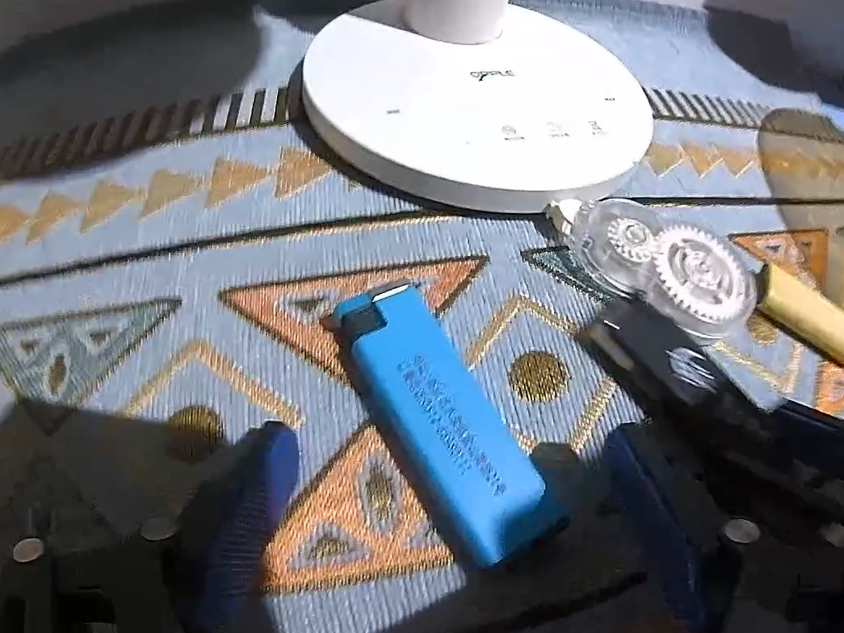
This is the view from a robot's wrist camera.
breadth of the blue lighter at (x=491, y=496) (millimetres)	25
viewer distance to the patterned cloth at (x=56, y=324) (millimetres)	127
